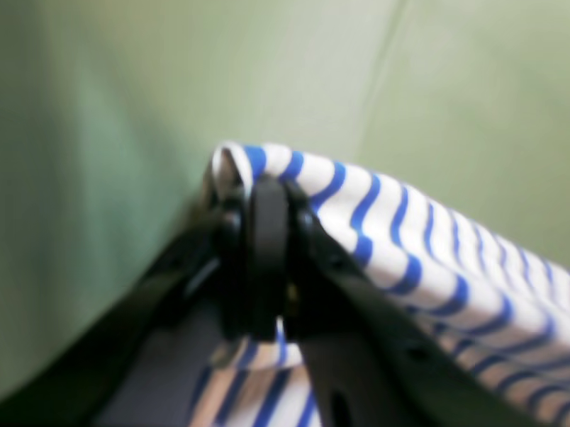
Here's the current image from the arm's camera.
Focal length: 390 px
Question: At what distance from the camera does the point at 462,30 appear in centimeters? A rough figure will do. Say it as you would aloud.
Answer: Twenty-nine centimetres

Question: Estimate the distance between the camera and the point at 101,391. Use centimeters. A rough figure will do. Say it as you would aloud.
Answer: Five centimetres

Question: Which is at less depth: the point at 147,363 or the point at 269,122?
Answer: The point at 147,363

